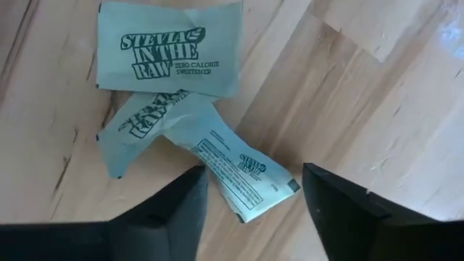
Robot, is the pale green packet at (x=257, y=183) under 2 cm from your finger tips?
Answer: Yes.
